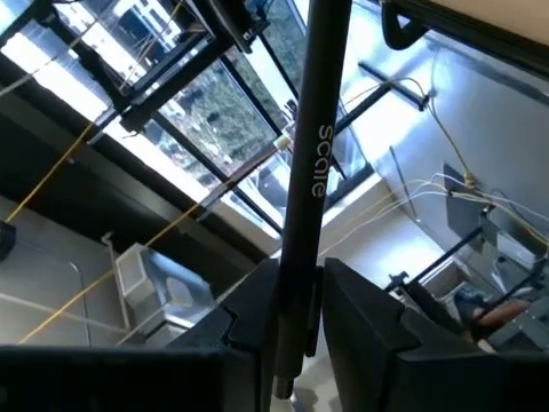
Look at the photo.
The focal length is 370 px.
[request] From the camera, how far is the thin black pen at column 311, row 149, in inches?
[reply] 3.6
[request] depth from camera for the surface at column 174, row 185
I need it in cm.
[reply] 453.1
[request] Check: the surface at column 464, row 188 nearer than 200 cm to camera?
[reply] no
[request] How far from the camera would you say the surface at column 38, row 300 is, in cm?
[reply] 304.9
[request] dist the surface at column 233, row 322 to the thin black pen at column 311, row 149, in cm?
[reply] 4.7
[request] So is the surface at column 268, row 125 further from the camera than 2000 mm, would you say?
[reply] yes
